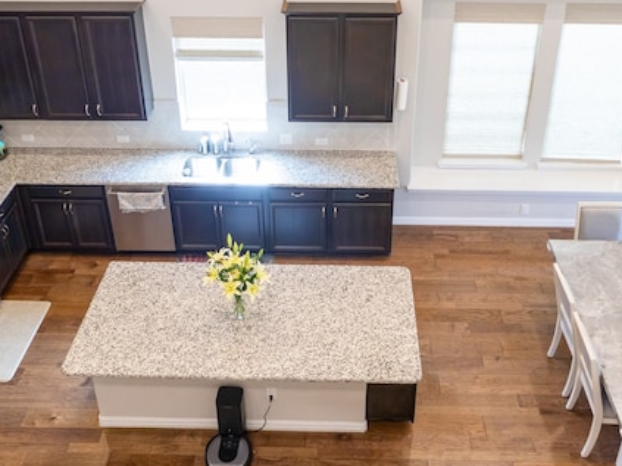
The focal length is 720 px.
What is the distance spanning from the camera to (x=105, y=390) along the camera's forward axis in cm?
519

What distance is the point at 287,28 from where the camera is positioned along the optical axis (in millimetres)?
6434

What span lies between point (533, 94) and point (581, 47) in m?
0.60

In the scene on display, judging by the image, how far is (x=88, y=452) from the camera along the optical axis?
17.0 feet

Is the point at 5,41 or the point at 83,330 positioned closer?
the point at 83,330

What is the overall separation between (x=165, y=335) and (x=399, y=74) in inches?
139

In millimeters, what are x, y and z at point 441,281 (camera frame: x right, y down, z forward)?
(1236, 461, 6969)

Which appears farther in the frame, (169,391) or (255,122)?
(255,122)

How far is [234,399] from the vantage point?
198 inches

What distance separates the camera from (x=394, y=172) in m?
7.02

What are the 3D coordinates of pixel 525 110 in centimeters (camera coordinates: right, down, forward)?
(216, -123, 747)

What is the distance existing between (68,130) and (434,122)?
3.75 m

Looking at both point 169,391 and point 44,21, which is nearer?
point 169,391

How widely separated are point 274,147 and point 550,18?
289 cm

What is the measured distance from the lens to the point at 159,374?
15.8ft

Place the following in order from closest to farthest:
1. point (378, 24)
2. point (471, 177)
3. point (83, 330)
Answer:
point (83, 330) → point (378, 24) → point (471, 177)

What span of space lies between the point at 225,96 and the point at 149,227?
4.97ft

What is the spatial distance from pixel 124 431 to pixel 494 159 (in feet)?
15.4

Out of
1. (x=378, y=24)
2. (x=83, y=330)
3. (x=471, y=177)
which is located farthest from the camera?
(x=471, y=177)

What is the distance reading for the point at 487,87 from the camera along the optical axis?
24.1 ft

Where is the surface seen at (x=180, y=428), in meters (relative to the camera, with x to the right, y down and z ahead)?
(-0.98, 1.46, 5.36)

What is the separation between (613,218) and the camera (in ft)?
20.6

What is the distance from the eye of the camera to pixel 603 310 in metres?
5.28
